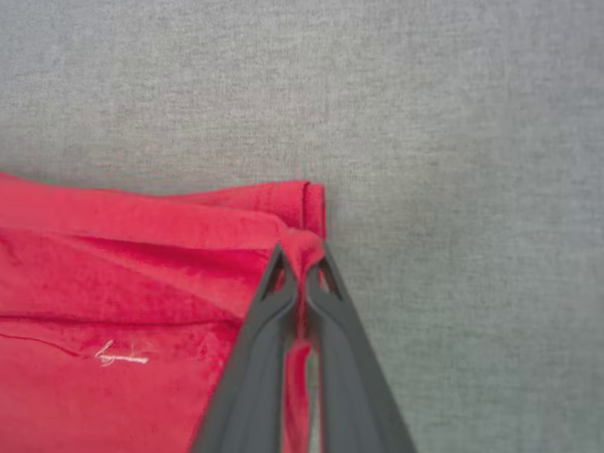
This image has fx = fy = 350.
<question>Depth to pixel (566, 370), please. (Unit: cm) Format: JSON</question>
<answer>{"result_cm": 13.3}</answer>
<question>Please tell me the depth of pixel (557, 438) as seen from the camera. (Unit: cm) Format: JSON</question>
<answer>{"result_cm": 13.3}</answer>
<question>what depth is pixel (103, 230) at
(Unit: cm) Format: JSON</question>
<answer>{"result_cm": 16.1}</answer>
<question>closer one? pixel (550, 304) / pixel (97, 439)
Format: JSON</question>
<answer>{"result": "pixel (550, 304)"}</answer>
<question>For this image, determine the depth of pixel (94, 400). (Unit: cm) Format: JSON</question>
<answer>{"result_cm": 16.2}</answer>
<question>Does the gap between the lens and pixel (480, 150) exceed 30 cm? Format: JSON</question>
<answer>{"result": false}</answer>
